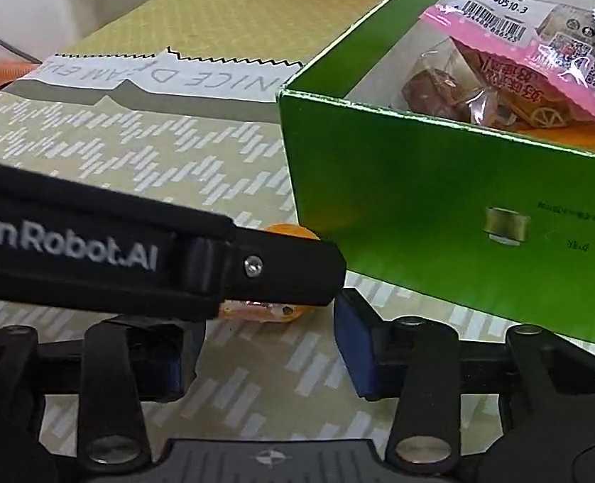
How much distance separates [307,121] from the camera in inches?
5.99

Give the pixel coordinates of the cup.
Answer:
[288,232]

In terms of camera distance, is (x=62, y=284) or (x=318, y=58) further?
(x=318, y=58)

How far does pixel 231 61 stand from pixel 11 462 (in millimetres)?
326

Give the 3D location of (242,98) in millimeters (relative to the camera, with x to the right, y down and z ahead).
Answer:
(-32, -83, 300)

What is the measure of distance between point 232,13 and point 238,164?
23.5cm

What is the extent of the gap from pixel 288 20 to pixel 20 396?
14.80 inches

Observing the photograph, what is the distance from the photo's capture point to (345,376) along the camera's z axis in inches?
6.24

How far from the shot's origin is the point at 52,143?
294 millimetres

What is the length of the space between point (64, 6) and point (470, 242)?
22.37 inches

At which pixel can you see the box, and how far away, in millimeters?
(483,217), 140 millimeters

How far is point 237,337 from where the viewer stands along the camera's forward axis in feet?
0.57

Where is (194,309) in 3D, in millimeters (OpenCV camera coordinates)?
(-17, 12, 88)

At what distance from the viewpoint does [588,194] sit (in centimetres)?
11.6

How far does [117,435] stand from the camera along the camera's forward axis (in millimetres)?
62

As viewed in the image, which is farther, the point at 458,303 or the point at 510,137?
the point at 458,303

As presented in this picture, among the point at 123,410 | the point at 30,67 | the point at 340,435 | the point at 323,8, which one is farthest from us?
the point at 30,67

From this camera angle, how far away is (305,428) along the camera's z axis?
5.79 inches

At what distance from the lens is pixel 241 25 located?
1.295 feet
